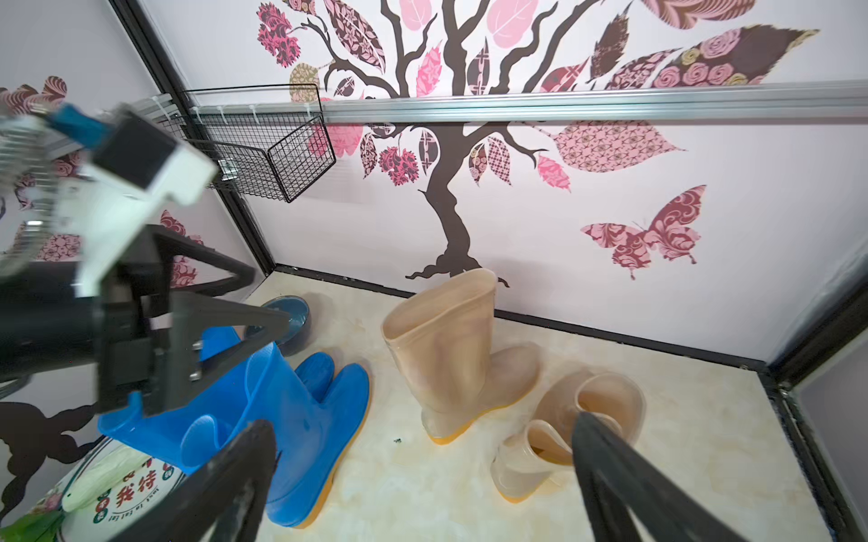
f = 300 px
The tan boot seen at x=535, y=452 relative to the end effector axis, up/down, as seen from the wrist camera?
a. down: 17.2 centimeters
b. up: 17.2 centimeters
a
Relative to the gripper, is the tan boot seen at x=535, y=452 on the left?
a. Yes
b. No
b
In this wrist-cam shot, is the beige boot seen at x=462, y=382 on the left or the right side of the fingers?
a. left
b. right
b
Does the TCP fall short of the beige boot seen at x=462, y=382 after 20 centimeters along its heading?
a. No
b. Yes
b
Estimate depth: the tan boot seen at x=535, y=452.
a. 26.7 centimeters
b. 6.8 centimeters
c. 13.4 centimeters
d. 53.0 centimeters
a
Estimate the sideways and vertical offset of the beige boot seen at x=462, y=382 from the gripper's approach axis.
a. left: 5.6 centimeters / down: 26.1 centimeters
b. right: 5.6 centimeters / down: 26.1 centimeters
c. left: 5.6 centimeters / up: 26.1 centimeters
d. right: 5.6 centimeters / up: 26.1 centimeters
b
